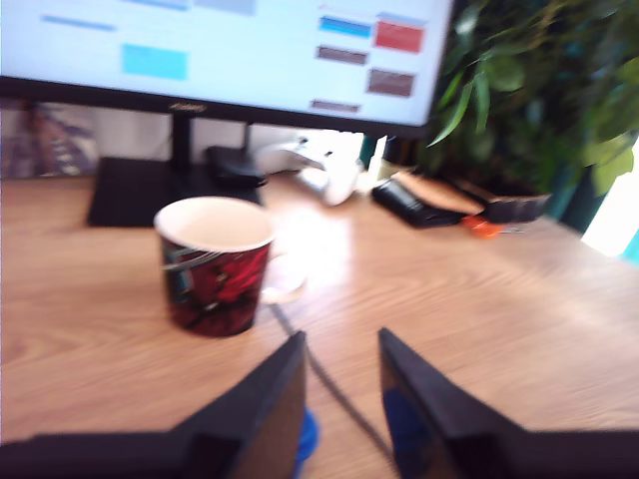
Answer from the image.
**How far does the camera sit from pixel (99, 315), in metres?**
It's 0.323 m away.

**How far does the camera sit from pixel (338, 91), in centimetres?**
Approximately 47.9 cm.

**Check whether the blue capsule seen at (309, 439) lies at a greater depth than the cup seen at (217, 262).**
No.

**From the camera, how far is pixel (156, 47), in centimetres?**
I'd say 41.1 cm.

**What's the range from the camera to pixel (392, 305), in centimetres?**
The depth is 40.3 cm.

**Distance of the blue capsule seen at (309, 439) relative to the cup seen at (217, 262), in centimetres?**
Approximately 12.2 cm.

